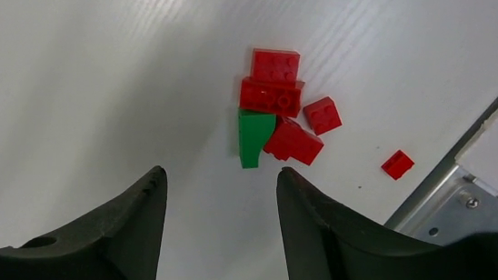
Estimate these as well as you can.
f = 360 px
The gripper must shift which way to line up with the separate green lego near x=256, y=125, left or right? right
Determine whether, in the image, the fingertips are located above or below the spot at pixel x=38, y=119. below
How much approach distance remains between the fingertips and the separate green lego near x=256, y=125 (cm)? 4.3
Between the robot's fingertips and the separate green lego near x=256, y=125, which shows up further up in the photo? the separate green lego near x=256, y=125
